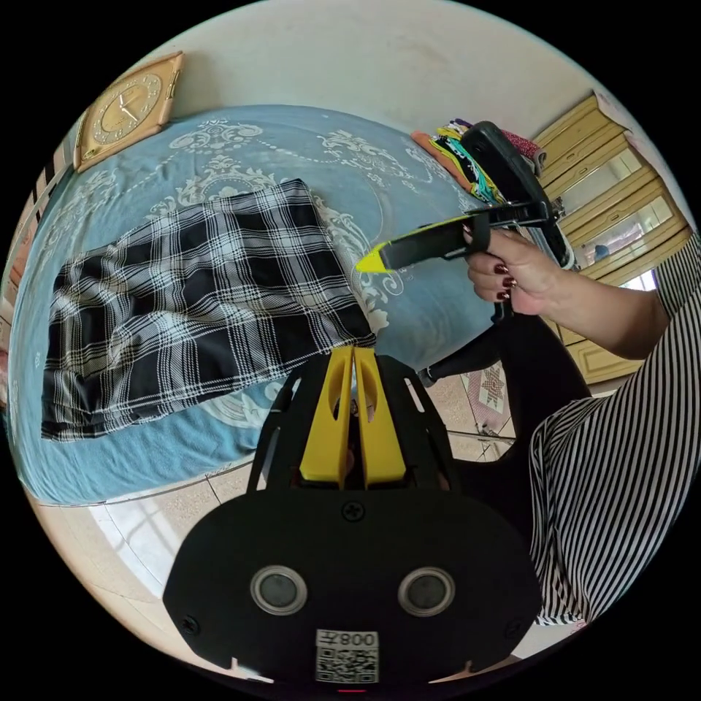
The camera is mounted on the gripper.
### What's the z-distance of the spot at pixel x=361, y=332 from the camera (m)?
0.269 m.

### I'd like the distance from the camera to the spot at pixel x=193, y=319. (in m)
0.180 m.

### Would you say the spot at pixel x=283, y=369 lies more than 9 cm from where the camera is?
Yep.

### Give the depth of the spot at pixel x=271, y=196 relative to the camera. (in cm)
27.6 cm.

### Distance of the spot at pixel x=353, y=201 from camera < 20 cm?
Nope.

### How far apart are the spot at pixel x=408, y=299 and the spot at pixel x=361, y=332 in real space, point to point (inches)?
5.4 in.

